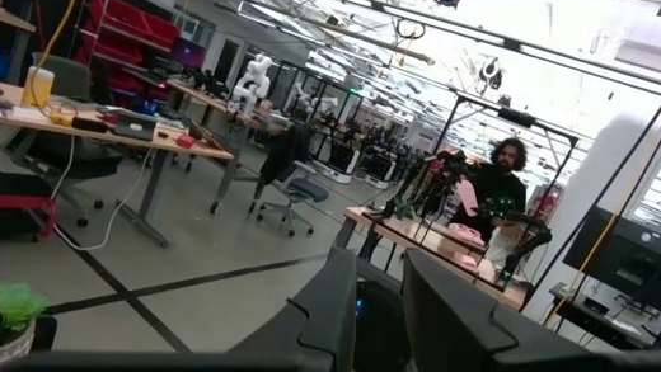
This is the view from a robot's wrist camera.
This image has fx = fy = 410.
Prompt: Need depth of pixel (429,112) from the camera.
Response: ~213.6 in

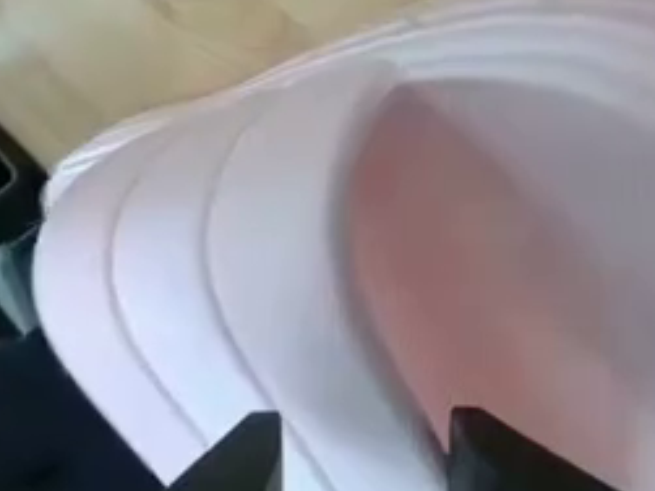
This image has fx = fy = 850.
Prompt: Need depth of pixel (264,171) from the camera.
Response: ~4.6 in

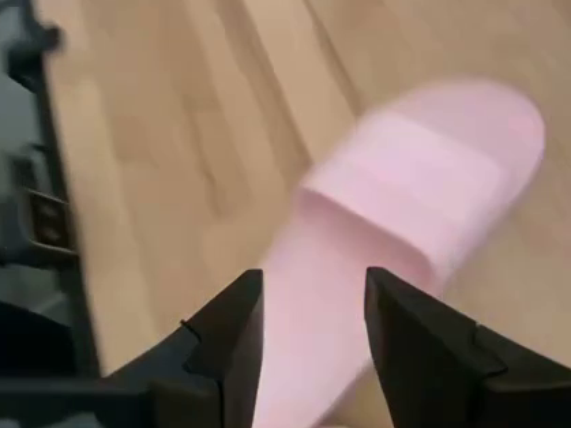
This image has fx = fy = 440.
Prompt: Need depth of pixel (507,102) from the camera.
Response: ~9.8 in

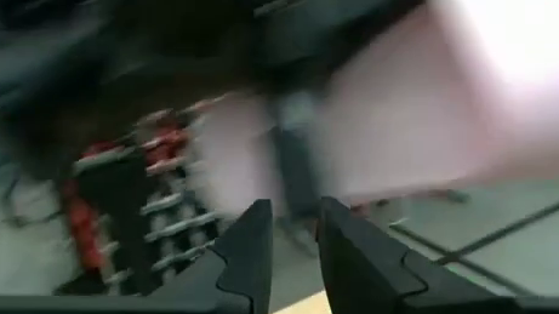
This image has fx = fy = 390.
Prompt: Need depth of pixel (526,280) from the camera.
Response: ~77.4 in

